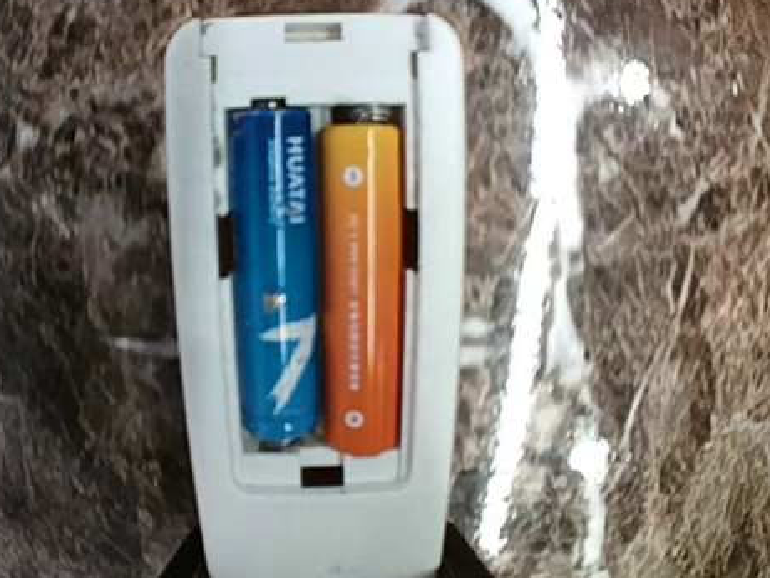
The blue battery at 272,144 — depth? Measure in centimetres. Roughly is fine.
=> Along the camera's viewing axis, the blue battery at 272,144 is 6 cm out.
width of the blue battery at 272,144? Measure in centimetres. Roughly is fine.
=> The real width of the blue battery at 272,144 is roughly 1 cm.
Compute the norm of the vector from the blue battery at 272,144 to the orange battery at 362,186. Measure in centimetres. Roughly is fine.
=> The Euclidean distance from the blue battery at 272,144 to the orange battery at 362,186 measures 1 cm.
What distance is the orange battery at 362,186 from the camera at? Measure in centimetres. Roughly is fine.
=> The z-distance from the camera to the orange battery at 362,186 is 7 cm.
